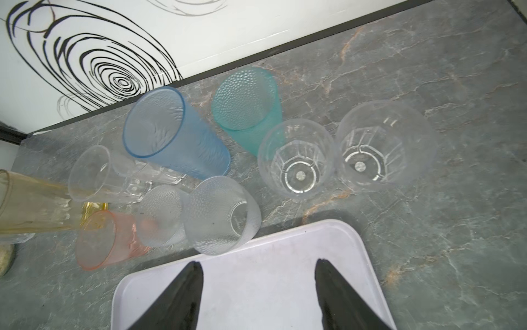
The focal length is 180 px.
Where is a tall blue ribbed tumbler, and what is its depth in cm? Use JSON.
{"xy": [174, 142], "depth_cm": 19.2}
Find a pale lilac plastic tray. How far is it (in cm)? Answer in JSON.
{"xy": [258, 286], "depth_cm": 24.9}
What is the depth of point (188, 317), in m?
0.08
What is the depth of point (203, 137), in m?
0.23
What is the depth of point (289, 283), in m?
0.24
